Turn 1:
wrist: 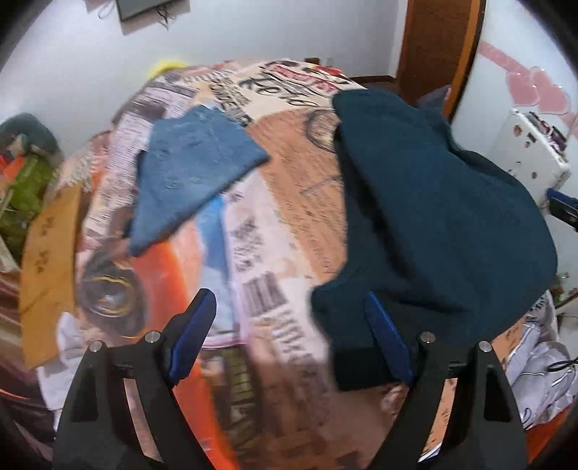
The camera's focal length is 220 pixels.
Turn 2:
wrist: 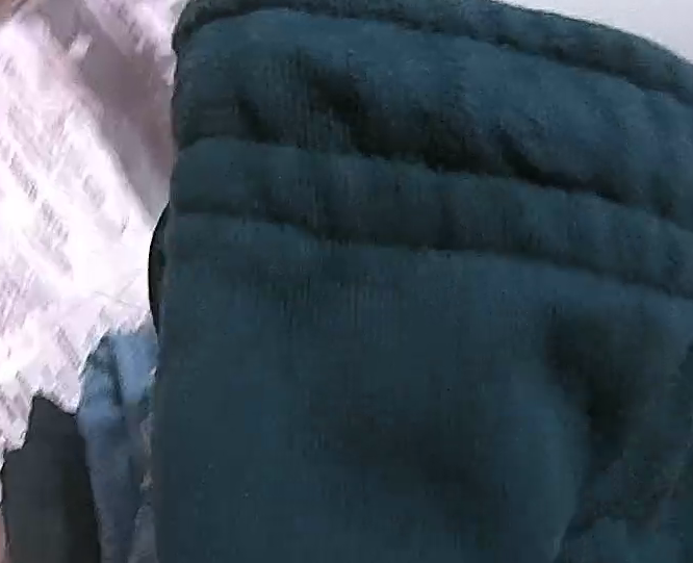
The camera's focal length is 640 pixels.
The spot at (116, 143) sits 30.9 centimetres from the camera.
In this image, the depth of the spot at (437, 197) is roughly 8.0 centimetres.
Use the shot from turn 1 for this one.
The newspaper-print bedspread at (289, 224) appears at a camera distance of 21.3 centimetres.
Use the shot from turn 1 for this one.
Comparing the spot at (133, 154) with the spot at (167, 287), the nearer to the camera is the spot at (167, 287).
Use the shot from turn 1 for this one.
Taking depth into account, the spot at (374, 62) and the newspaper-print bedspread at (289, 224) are 235.9 centimetres apart.
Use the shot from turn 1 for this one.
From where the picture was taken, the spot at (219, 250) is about 22.9 centimetres away.
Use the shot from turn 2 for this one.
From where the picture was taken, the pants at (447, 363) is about 7.8 centimetres away.
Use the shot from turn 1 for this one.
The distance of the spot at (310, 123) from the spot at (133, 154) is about 41.8 centimetres.
